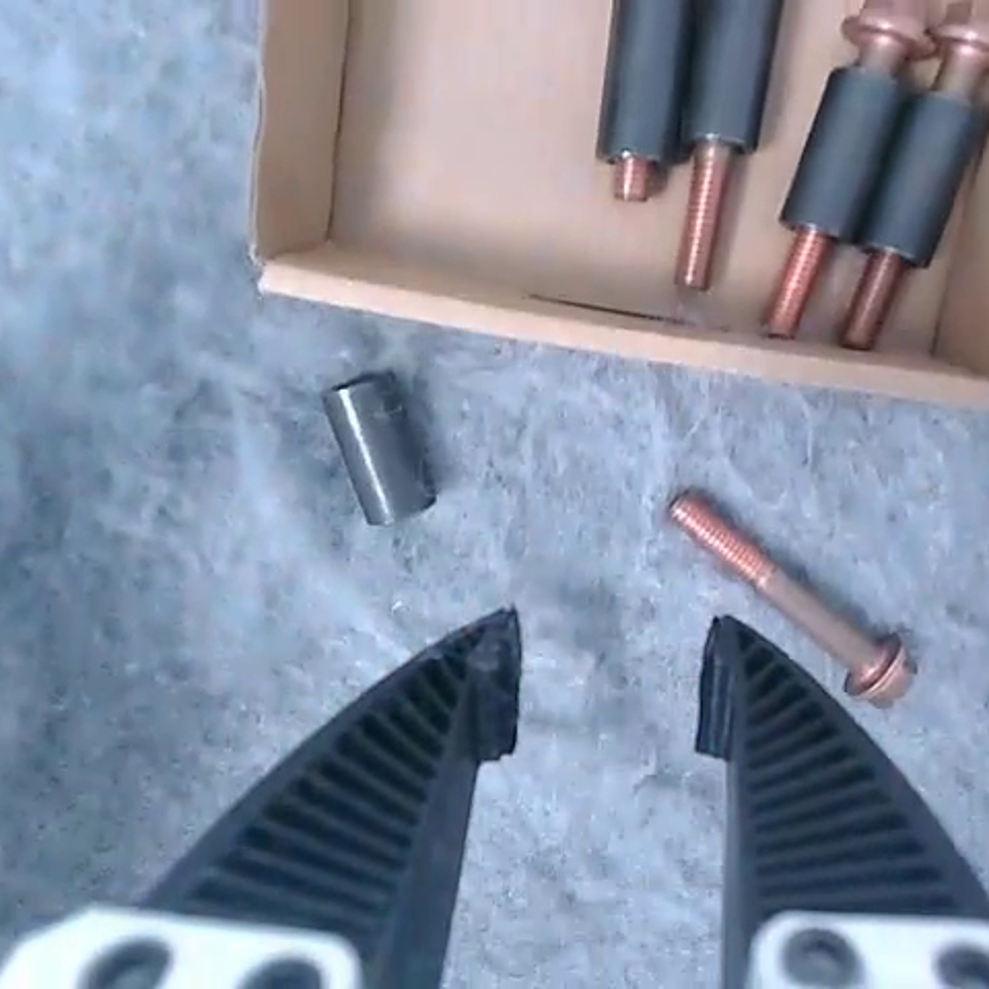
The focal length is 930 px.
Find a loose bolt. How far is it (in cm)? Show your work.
Pixel: (790, 598)
Endpoints: (695, 490), (904, 693)
Size in the image = √((904 − 695)² + (693 − 490)²) = 291 px
Physical size ≈ 7.5 cm
Distance = focal length × physical size ÷ size in the image = 930 × 7.5 ÷ 291 = 24.0 cm
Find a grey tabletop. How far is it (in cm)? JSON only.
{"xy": [118, 617], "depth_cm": 25.6}
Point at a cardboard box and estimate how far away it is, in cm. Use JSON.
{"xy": [295, 147], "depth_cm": 21.5}
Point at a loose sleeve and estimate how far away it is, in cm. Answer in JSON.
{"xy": [382, 448], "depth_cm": 23.0}
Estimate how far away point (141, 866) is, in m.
0.271
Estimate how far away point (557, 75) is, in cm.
22.8
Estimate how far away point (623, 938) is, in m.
0.268
